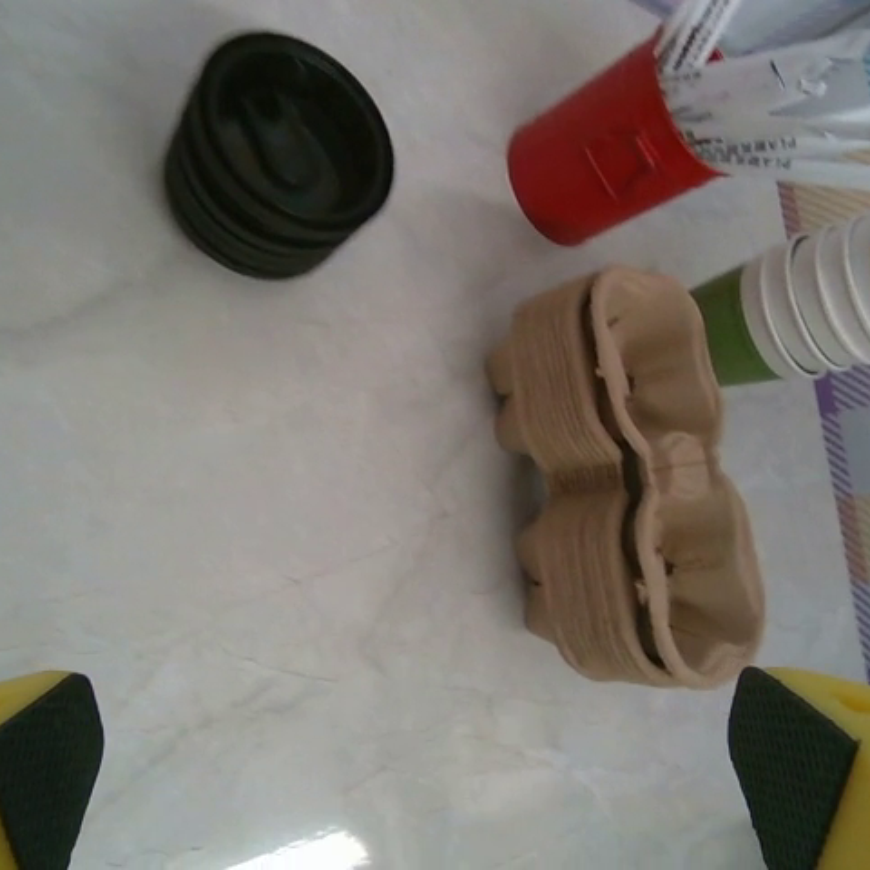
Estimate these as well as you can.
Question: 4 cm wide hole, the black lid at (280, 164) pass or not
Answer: no

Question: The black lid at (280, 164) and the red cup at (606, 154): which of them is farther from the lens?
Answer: the red cup

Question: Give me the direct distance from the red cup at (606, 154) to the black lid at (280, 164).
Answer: 8.3 in

